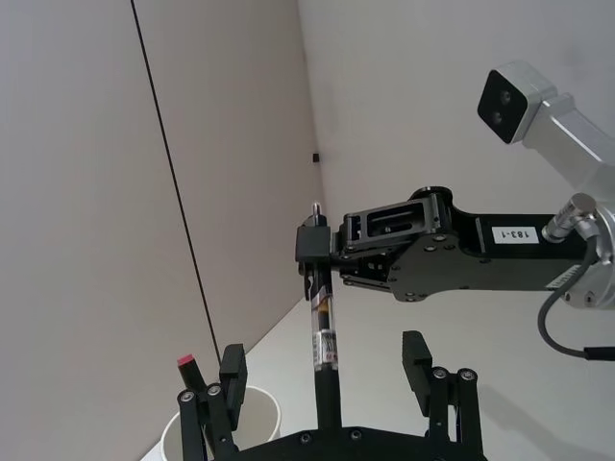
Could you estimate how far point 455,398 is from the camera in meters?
0.146

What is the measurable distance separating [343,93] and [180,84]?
0.351 meters

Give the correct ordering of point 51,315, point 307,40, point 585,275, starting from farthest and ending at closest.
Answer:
1. point 307,40
2. point 51,315
3. point 585,275

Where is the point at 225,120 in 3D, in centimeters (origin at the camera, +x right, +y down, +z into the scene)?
(-11.9, -14.9, 53.8)

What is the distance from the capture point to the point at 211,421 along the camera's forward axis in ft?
0.458

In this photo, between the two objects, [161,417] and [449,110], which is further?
[449,110]

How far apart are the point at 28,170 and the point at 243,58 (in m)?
0.353

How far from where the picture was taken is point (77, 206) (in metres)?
0.353

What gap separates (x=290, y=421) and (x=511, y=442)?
225 mm

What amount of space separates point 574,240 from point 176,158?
1.360 ft

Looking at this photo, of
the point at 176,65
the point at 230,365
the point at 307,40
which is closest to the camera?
the point at 230,365

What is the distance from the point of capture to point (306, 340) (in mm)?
590

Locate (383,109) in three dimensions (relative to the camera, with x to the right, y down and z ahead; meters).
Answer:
(0.138, -0.214, 0.697)

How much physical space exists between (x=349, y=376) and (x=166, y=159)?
1.161ft

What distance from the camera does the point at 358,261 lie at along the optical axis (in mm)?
207

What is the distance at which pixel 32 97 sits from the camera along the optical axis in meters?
0.319

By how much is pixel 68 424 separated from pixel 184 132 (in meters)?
0.331

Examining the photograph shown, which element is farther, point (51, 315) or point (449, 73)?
point (449, 73)

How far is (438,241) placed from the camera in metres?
0.174

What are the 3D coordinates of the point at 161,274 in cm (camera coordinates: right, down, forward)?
(-17.1, 5.7, 43.9)

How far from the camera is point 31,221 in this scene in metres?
0.317

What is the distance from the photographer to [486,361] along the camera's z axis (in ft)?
1.608

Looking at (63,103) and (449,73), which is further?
(449,73)
